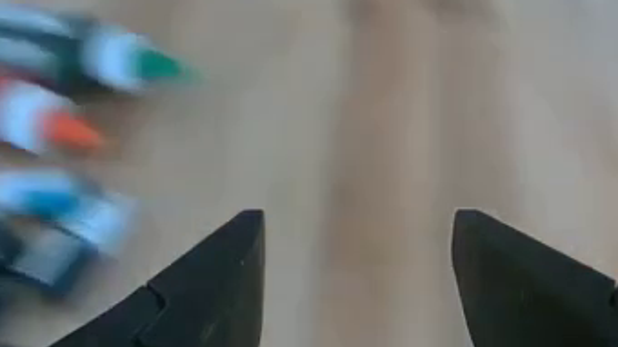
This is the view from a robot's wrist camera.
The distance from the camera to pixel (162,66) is 0.271 m.
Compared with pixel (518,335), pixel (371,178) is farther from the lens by 0.173 m.
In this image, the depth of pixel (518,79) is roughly 0.289 m.
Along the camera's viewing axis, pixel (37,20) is 0.265 m out.
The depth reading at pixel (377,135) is 0.270 m.
